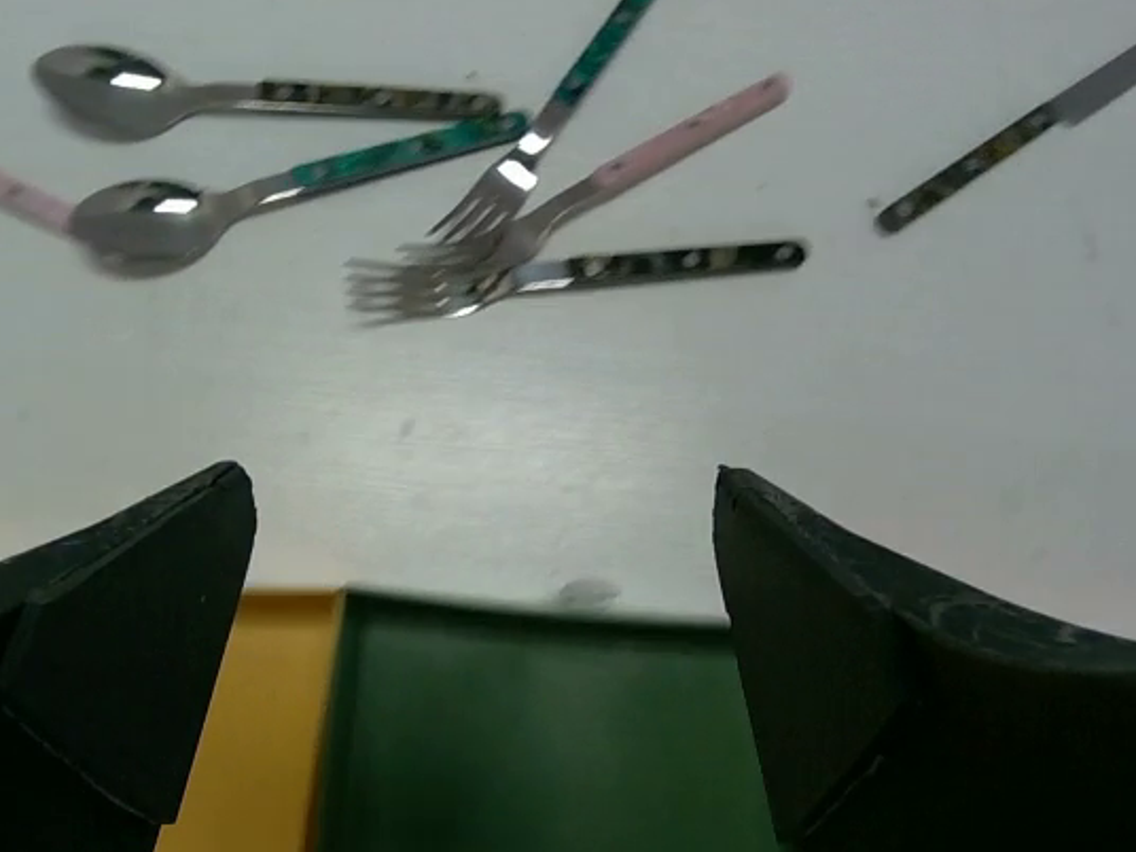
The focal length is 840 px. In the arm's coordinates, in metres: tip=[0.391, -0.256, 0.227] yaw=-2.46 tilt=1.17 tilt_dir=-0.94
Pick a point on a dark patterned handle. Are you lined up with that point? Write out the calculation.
Dark patterned handle: at (1041, 119)
Spot straight below the gripper: (449, 569)
Gap right in the picture: about 0.295 m
Gap up in the picture: about 0.223 m
Picture right, in the arm's axes = (cos(yaw), sin(yaw)) = (cos(-2.46), sin(-2.46)) = (-0.777, -0.630)
Picture up, in the arm's axes = (-sin(yaw), cos(yaw)) = (0.630, -0.777)
Move = gap right * picture right + gap up * picture up = 0.295 * (-0.777, -0.630) + 0.223 * (0.630, -0.777) = (-0.089, -0.359) m
Target = tip + move = (0.391, -0.256) + (-0.089, -0.359) = (0.302, -0.615) m
Length of the move = sqrt((-0.089)^2 + (-0.359)^2) = 0.370 m
Lined up (within 0.02 m)? 0.370 >= 0.02, so no
